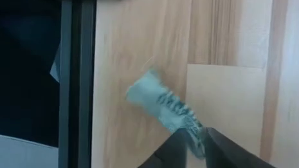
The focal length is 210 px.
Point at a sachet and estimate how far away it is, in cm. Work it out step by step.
Location: (163, 103)
Opposite edges: (136, 81), (199, 133)
Span in the image = √((199 − 136)² + (133 − 81)²) = 82 px
True span ≈ 4.5 cm
Distance = focal length × true span ÷ span in the image = 210 × 4.5 ÷ 82 = 11.5 cm
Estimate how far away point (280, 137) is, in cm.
11.6
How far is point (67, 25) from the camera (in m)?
0.120
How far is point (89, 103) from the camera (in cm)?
12.3
